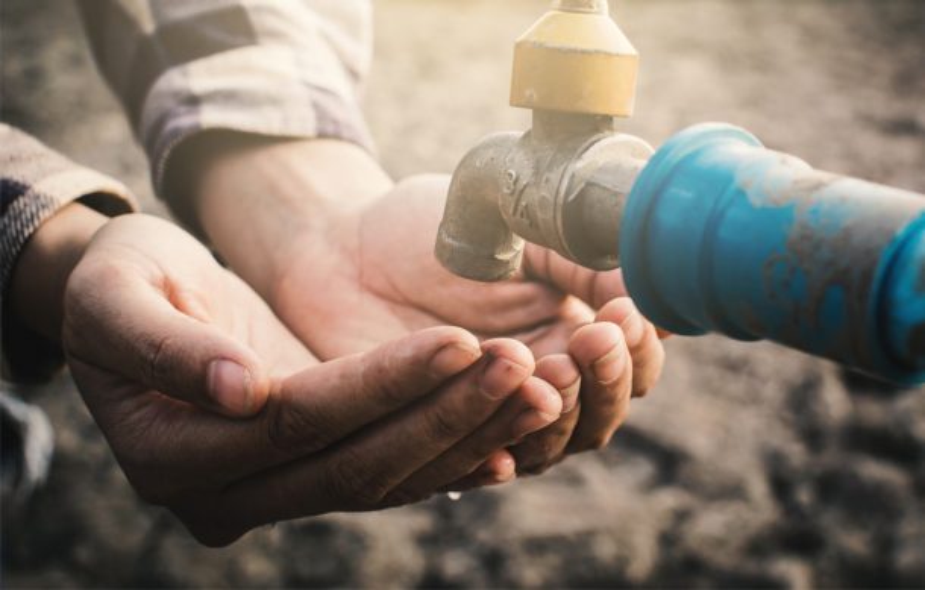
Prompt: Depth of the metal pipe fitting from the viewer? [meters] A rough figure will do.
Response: 0.36 m.

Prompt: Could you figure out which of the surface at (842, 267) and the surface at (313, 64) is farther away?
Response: The surface at (313, 64).

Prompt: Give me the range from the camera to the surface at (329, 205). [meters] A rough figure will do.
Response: 0.50 m.

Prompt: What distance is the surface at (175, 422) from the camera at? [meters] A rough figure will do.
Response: 0.39 m.

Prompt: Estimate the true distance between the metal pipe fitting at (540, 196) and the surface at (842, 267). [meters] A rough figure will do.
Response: 0.10 m.

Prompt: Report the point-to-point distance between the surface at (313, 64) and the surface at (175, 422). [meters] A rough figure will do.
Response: 0.18 m.

